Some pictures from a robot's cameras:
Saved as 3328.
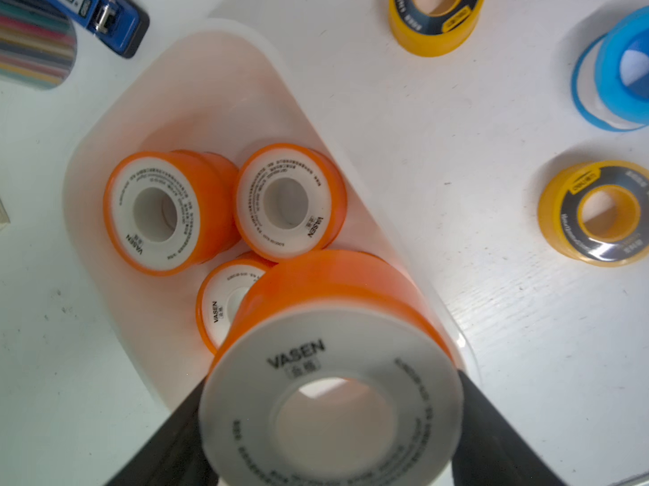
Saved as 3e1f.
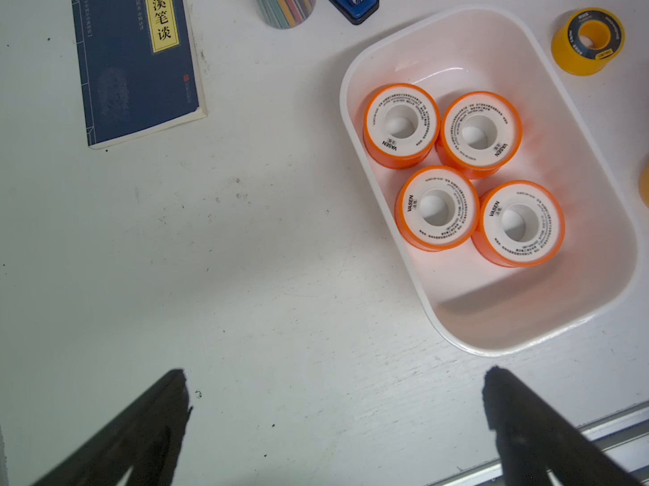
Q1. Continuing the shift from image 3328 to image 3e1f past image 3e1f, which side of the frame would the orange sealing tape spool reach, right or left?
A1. Right

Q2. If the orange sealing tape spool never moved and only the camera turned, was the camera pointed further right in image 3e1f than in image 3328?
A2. No

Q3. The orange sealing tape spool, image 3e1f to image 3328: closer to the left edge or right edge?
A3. Left edge

